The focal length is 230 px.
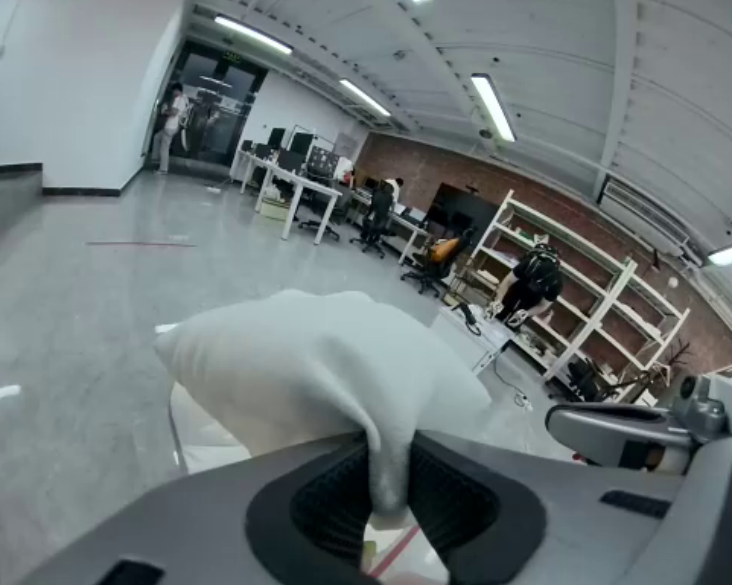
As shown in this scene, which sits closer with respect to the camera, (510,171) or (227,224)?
(227,224)

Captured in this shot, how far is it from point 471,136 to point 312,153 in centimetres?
331.7

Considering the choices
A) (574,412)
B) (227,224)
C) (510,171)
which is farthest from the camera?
(510,171)

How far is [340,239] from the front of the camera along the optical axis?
12.831ft

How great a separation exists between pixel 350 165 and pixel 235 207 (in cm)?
189.6

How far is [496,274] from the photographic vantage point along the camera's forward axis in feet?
10.99

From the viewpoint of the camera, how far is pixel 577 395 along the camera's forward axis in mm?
1992

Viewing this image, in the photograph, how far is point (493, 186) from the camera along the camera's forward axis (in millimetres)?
3721

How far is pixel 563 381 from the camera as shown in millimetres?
2285

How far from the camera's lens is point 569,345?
2326mm

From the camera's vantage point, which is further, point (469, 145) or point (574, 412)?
point (469, 145)

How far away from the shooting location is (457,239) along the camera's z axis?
2.98 meters

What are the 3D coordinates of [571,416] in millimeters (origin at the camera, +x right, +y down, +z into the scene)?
(139, 81, 106)

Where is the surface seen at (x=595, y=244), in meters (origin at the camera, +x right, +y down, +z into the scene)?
(3.453, -0.851, 2.543)

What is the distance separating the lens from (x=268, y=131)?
4.49m

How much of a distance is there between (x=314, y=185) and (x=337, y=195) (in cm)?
35.9

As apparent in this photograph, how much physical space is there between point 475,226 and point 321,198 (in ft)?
8.07

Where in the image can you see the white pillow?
(320,364)
